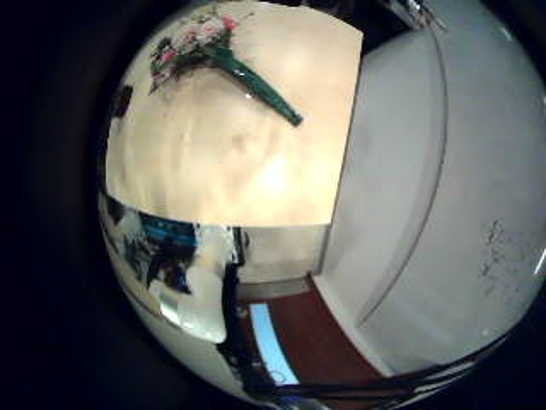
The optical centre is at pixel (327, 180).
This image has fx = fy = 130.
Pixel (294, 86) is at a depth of 28.2 cm.
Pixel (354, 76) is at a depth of 34.5 cm.
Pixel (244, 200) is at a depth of 29.6 cm.
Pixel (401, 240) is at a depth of 60.5 cm.
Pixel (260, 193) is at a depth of 31.2 cm.
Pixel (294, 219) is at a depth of 37.3 cm.
